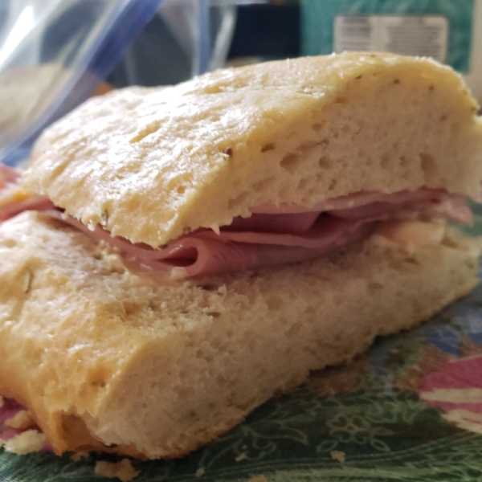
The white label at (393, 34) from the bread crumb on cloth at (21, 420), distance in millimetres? Looks like 279 millimeters.
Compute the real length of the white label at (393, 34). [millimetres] Roughly 57 millimeters.
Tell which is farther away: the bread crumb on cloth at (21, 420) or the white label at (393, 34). The white label is more distant.
